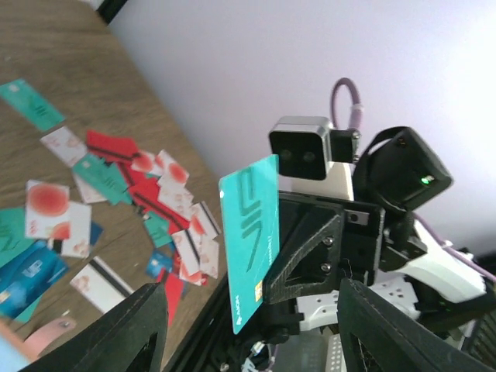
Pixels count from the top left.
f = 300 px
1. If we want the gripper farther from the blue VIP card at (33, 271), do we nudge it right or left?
right
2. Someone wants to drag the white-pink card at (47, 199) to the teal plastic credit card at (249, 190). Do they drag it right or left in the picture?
right
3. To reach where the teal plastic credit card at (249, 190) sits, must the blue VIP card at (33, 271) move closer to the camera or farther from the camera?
closer
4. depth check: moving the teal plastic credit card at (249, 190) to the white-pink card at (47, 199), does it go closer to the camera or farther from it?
farther
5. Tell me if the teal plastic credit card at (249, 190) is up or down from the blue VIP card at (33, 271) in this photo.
up
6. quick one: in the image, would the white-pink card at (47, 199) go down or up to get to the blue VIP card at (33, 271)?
down
